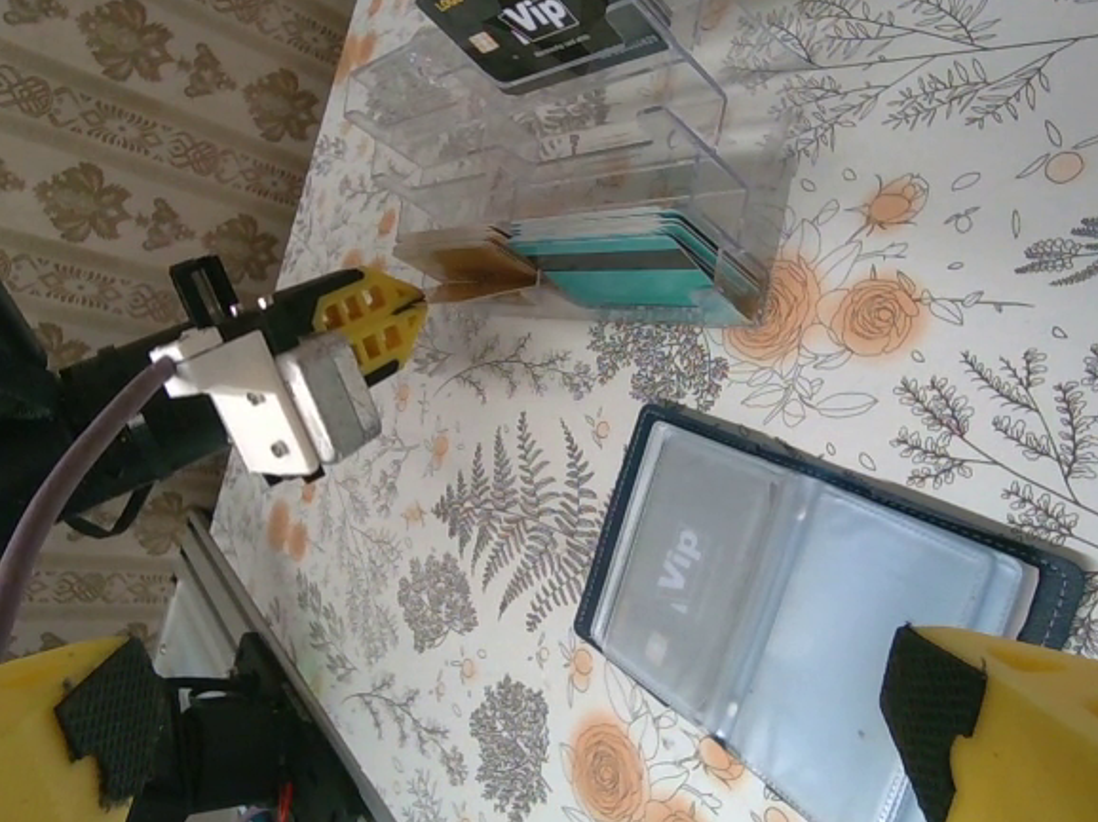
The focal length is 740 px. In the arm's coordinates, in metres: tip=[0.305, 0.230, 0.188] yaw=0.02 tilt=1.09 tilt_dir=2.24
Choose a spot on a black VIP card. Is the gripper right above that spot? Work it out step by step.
Black VIP card: pixel (523, 0)
Spot straight below the gripper: (1006, 649)
Gap right in the picture ≈ -0.066 m
Gap up in the picture ≈ 0.208 m
Picture right, in the arm's axes = (cos(yaw), sin(yaw)) = (cos(0.02), sin(0.02)) = (1.000, 0.020)
Picture up, in the arm's axes = (-sin(yaw), cos(yaw)) = (-0.020, 1.000)
Move = gap right × picture right + gap up × picture up = -0.066 × (1.000, 0.020) + 0.208 × (-0.020, 1.000) = (-0.070, 0.207) m
Target = tip + move = (0.305, 0.230) + (-0.070, 0.207) = (0.235, 0.437) m
Distance to move = √((-0.070)² + 0.207²) = 0.219 m
Lined up (within 0.02 m)? 0.219 ≥ 0.02, so no
